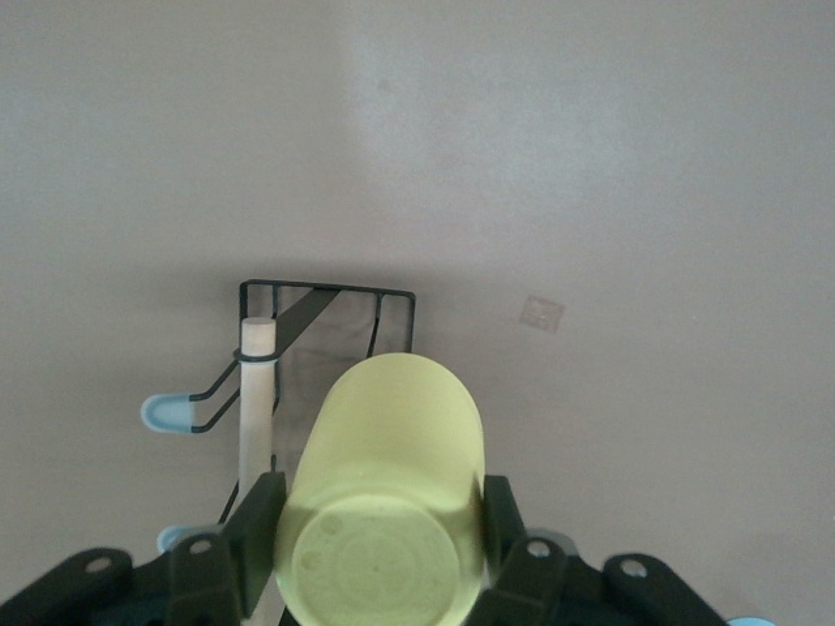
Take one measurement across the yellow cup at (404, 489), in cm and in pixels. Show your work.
Real size ~ 5.2 cm
Edge pixels: (291, 489), (482, 489)
Size in the image = 482 - 291 = 191 px
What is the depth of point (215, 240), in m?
0.376
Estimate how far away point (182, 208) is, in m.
0.371
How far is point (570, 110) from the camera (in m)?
0.352
